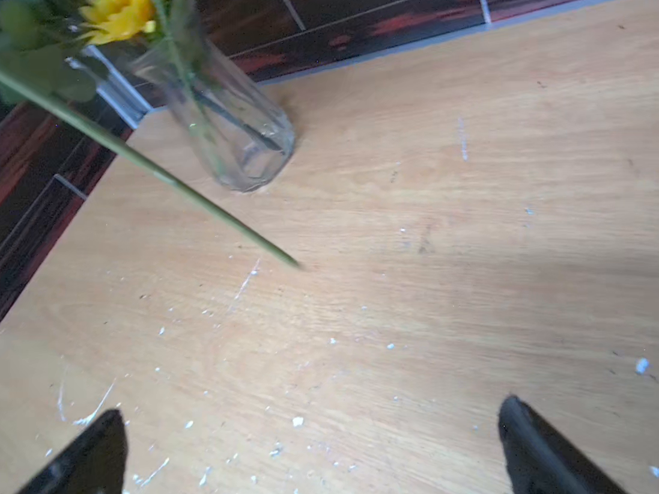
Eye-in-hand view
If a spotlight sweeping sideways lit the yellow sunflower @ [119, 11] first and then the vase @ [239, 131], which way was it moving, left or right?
Right.
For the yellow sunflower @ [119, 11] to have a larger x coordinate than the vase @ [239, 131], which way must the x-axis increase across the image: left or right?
Left.
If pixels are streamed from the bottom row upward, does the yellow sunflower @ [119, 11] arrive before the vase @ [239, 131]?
No.
